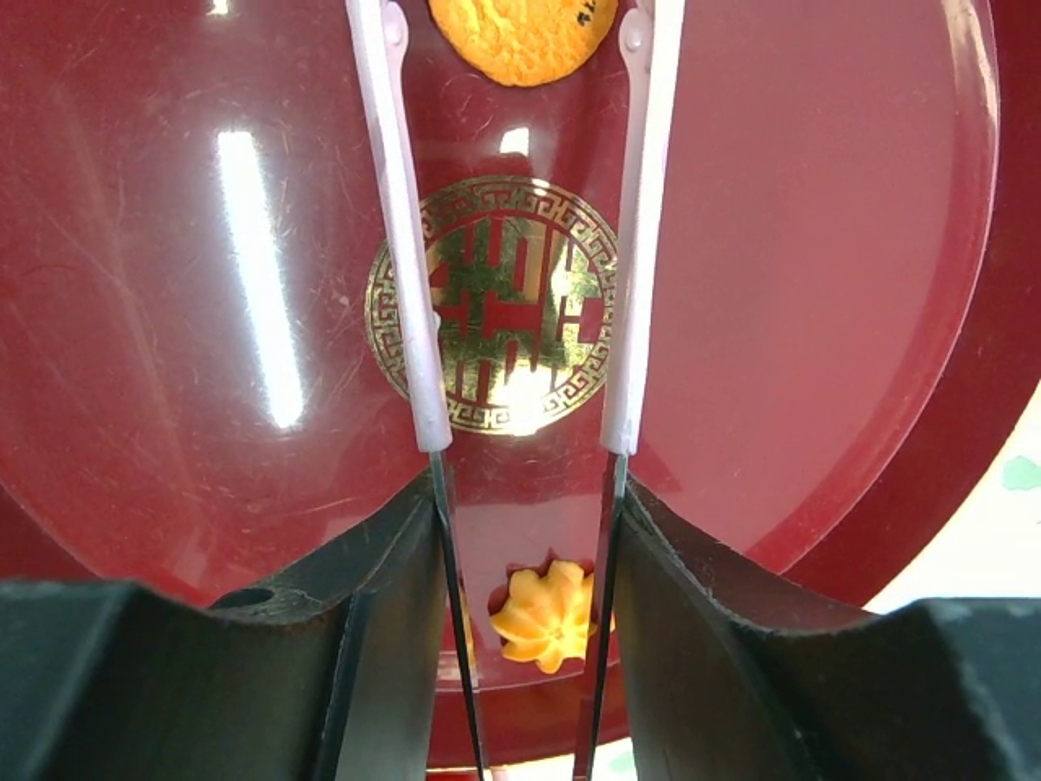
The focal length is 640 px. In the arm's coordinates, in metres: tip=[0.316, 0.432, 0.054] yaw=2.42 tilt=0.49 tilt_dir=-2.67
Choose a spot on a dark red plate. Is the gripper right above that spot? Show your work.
Dark red plate: at (204, 414)
Where the gripper would land: (505, 414)
Gap right in the picture ≈ -0.080 m
Gap up in the picture ≈ 0.006 m
Picture right, in the arm's axes = (cos(yaw), sin(yaw)) = (cos(2.42), sin(2.42)) = (-0.751, 0.661)
Picture up, in the arm's axes = (-sin(yaw), cos(yaw)) = (-0.661, -0.751)
Move = gap right × picture right + gap up × picture up = -0.080 × (-0.751, 0.661) + 0.006 × (-0.661, -0.751) = (0.056, -0.057) m
New position = tip + move = (0.316, 0.432) + (0.056, -0.057) = (0.372, 0.375) m
Distance to move = √(0.056² + (-0.057)²) = 0.080 m
Lined up (within 0.02 m)? 0.080 ≥ 0.02, so no
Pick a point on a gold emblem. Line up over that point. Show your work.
Gold emblem: at (518, 251)
Where the gripper would land: (505, 414)
Gap right in the picture ≈ 0.004 m
Gap up in the picture ≈ 0.046 m
Picture right, in the arm's axes = (cos(yaw), sin(yaw)) = (cos(2.42), sin(2.42)) = (-0.751, 0.661)
Picture up, in the arm's axes = (-sin(yaw), cos(yaw)) = (-0.661, -0.751)
Move = gap right × picture right + gap up × picture up = 0.004 × (-0.751, 0.661) + 0.046 × (-0.661, -0.751) = (-0.033, -0.032) m
New position = tip + move = (0.316, 0.432) + (-0.033, -0.032) = (0.283, 0.400) m
Distance to move = √((-0.033)² + (-0.032)²) = 0.046 m
Lined up to begin with (within 0.02 m)? 0.046 ≥ 0.02, so no
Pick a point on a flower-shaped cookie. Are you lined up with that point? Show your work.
Flower-shaped cookie: at (544, 617)
Where the gripper would land: (505, 414)
Gap right in the picture ≈ 0.010 m
Gap up in the picture ≈ -0.069 m
Picture right, in the arm's axes = (cos(yaw), sin(yaw)) = (cos(2.42), sin(2.42)) = (-0.751, 0.661)
Picture up, in the arm's axes = (-sin(yaw), cos(yaw)) = (-0.661, -0.751)
Move = gap right × picture right + gap up × picture up = 0.010 × (-0.751, 0.661) + (-0.069) × (-0.661, -0.751) = (0.038, 0.058) m
New position = tip + move = (0.316, 0.432) + (0.038, 0.058) = (0.354, 0.490) m
Distance to move = √(0.038² + 0.058²) = 0.069 m
Lined up (within 0.02 m)? 0.069 ≥ 0.02, so no
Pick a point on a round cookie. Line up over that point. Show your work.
Round cookie: at (522, 41)
Where the gripper would land: (505, 414)
Gap right in the picture ≈ 0.004 m
Gap up in the picture ≈ 0.093 m
Picture right, in the arm's axes = (cos(yaw), sin(yaw)) = (cos(2.42), sin(2.42)) = (-0.751, 0.661)
Picture up, in the arm's axes = (-sin(yaw), cos(yaw)) = (-0.661, -0.751)
Move = gap right × picture right + gap up × picture up = 0.004 × (-0.751, 0.661) + 0.093 × (-0.661, -0.751) = (-0.064, -0.067) m
New position = tip + move = (0.316, 0.432) + (-0.064, -0.067) = (0.252, 0.365) m
Distance to move = √((-0.064)² + (-0.067)²) = 0.093 m
Lined up to begin with (within 0.02 m)? 0.093 ≥ 0.02, so no
